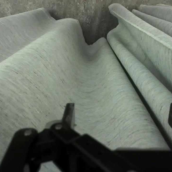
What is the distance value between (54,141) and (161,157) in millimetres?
62

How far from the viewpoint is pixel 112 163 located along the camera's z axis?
0.248 ft

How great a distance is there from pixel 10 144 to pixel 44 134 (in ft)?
0.076

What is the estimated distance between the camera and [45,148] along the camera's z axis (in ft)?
0.370

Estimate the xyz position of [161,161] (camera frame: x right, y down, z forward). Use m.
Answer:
(0.038, 0.038, 0.087)

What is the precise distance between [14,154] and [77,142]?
3.3 cm

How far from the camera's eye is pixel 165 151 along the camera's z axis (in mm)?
94

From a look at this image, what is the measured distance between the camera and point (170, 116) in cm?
15.6

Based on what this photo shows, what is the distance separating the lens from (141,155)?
0.091 meters

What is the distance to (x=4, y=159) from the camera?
0.087 m

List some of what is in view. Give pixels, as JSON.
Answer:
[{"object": "mottled grey floor", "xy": [96, 19]}]

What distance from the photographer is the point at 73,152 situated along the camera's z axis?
0.304ft

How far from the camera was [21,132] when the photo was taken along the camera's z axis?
108 mm

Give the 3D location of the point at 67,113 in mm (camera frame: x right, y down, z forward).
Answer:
(-14, 22, 134)
